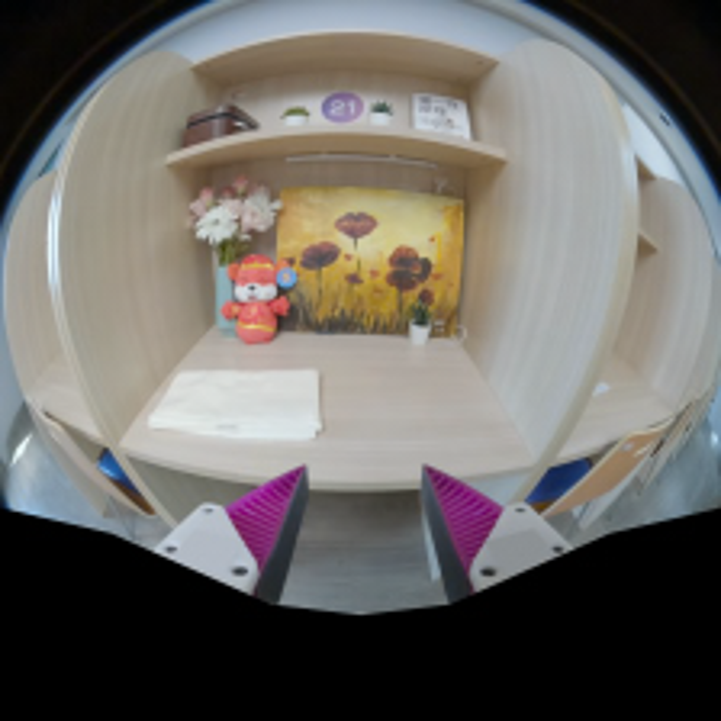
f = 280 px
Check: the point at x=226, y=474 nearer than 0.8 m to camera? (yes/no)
yes
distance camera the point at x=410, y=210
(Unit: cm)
64.0 cm
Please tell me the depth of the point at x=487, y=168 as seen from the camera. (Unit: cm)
49.1 cm
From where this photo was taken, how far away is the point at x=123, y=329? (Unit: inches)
14.9 in
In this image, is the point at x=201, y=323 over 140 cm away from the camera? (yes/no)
no
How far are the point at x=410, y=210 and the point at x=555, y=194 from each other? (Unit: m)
0.407 m
